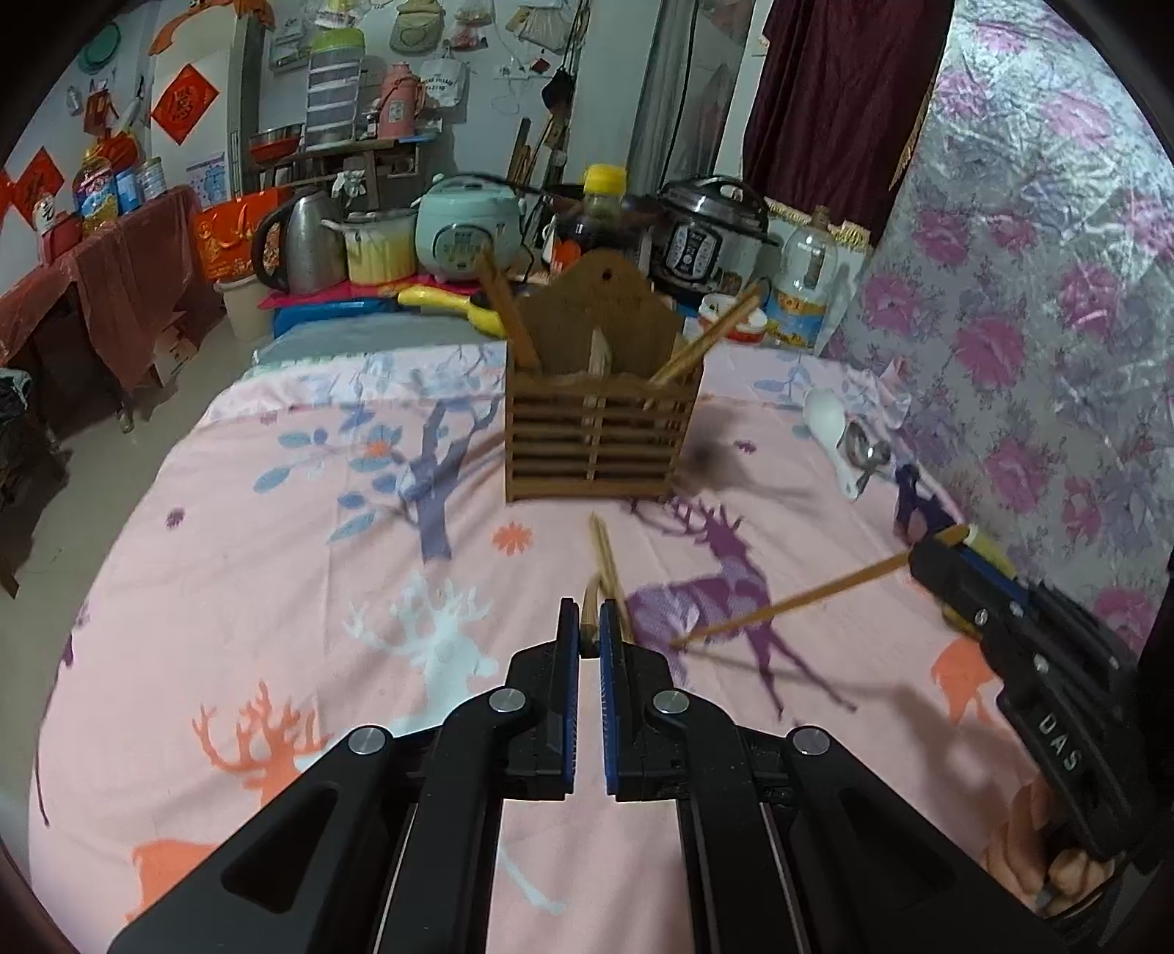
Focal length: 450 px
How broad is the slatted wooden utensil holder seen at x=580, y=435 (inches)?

6 inches

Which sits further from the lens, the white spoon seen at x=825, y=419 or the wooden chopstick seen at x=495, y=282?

The white spoon

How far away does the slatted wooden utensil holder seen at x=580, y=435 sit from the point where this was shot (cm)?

35 centimetres

